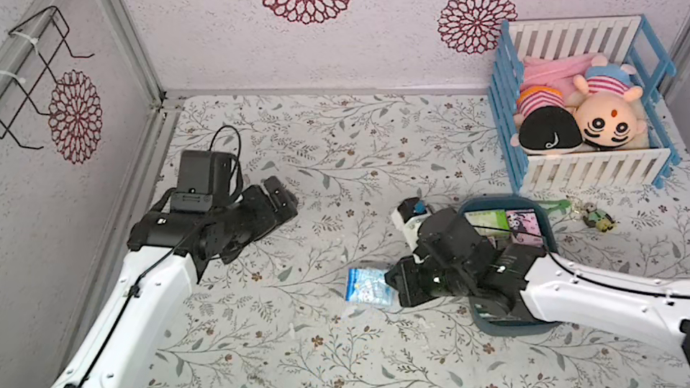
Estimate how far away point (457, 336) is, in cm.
88.3
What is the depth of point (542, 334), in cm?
88.4
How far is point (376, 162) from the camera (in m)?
1.121
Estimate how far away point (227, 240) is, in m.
0.671
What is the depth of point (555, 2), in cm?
111.6
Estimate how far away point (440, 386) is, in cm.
83.4
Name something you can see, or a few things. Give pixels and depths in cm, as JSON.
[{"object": "blue white toy crib", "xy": [521, 38], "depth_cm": 109.8}, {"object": "pink plush doll", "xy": [545, 125], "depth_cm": 103.0}]
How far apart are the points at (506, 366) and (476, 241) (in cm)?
31.3
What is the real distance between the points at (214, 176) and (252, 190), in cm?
10.4
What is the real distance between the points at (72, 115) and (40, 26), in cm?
19.6
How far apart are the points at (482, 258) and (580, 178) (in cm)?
46.7
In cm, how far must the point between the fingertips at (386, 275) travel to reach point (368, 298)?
4.5
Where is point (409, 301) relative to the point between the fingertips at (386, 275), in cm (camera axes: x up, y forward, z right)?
-0.9, -10.9, 3.0
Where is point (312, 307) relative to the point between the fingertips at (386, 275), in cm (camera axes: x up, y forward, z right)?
-7.3, 7.4, -12.7
